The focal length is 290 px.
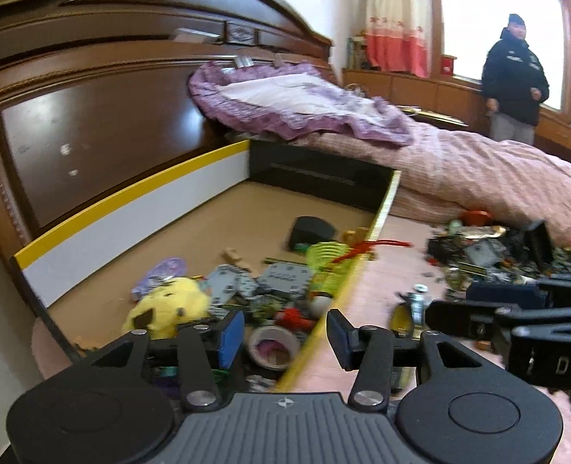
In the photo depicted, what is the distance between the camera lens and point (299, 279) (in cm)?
31.7

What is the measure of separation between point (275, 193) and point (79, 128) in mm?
394

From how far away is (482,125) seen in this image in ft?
5.72

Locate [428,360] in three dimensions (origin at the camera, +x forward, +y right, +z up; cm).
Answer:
(7.1, 4.3, -3.8)

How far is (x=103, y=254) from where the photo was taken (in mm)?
340

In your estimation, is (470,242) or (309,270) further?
(470,242)

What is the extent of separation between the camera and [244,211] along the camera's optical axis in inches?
19.78

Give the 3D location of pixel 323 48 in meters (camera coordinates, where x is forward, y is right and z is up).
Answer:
(1.526, 0.235, 1.165)

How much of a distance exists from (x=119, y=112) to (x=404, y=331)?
0.55 meters

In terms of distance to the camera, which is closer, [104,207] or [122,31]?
[104,207]

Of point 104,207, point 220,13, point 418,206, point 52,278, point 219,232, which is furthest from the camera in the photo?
point 220,13

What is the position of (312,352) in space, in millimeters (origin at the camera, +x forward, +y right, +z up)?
(166, 17, -74)

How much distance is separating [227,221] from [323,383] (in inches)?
12.36

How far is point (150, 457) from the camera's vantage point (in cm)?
3.7

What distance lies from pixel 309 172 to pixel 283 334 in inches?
14.88

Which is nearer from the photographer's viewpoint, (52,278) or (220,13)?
(52,278)

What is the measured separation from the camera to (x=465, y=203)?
0.46 m

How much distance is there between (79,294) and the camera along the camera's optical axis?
298 mm

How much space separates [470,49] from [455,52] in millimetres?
172

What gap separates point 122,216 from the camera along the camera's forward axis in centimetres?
36.1

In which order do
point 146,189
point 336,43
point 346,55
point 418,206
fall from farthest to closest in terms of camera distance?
point 346,55 > point 336,43 > point 418,206 > point 146,189

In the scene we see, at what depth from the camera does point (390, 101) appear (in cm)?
203.7

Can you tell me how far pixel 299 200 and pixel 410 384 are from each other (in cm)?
39.5
